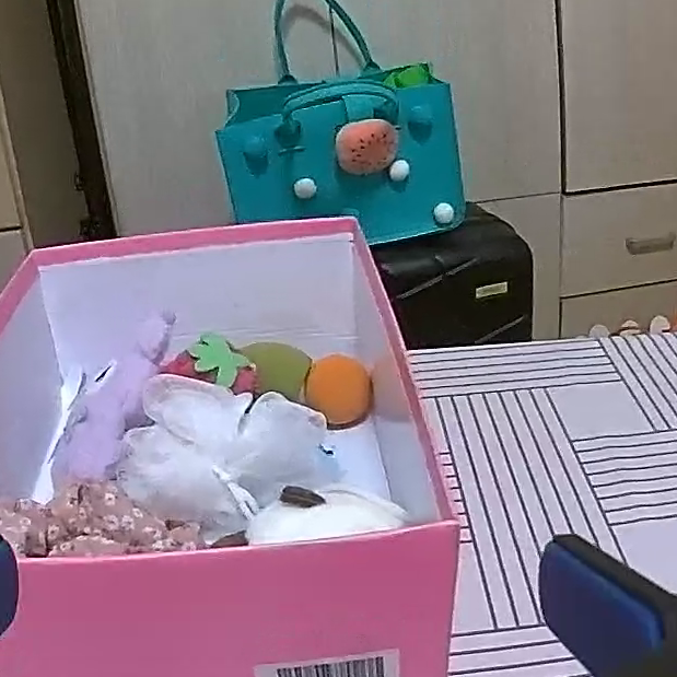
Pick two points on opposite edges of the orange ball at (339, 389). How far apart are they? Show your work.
Real size ~ 4.3 cm
Edges: (339, 353), (339, 428)
Size in pixels = 428 - 353 = 75 px
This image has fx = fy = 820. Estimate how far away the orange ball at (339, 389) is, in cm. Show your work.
Distance = focal length * real size / size in pixels = 820 * 4.3 / 75 = 47.0 cm
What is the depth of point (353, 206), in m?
1.014
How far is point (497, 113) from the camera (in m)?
1.166
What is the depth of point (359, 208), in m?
1.018
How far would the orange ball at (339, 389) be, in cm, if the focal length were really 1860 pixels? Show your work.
Distance = focal length * real size / size in pixels = 1860 * 4.3 / 75 = 106.6 cm
